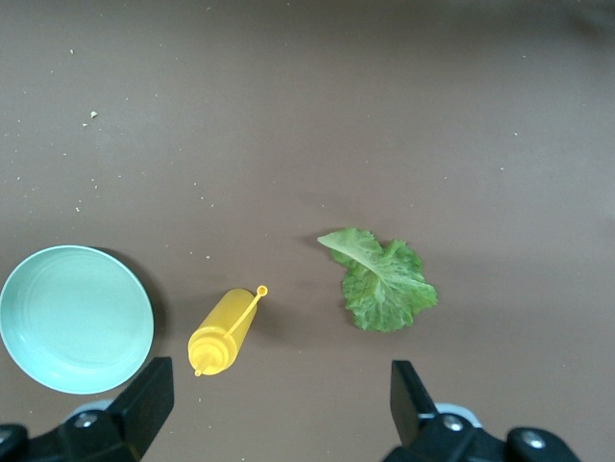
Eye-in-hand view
[request] Which of the two, the plate at <78, 318> or the leaf, is farther from the gripper's fingertips right now? Format: JSON
[reply] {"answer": "plate"}
[request] Looking at this image, would you say the yellow bottle sits within 100 mm of the gripper's fingertips in a direct line? Format: JSON
[reply] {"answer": false}
